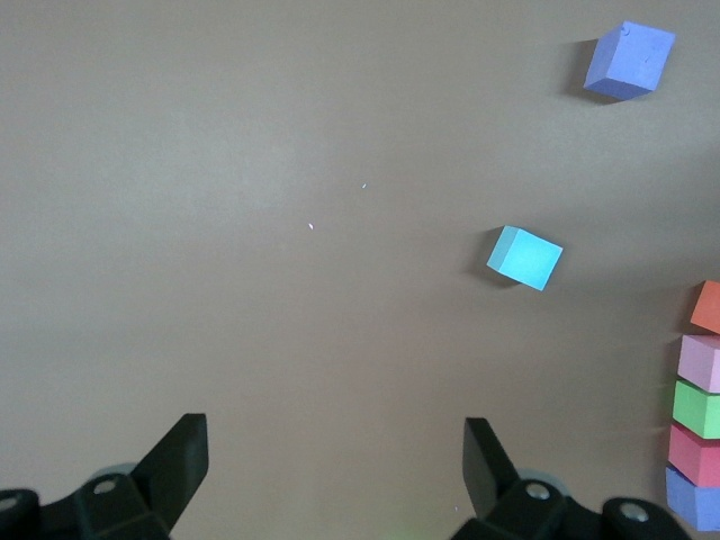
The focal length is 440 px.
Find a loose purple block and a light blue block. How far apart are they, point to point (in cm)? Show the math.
Loose purple block: at (627, 59), depth ≈ 49.1 cm
Light blue block: at (524, 258), depth ≈ 53.3 cm
Gap across the image ≈ 24.7 cm
Depth gap = 53.3 - 49.1 = 4.2 cm
Distance = sqrt(gap across the image^2 + depth gap^2) = sqrt(24.7^2 + 4.2^2) = 25.1 cm
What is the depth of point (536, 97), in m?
0.56
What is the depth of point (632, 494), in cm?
65.4
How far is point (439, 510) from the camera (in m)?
0.67
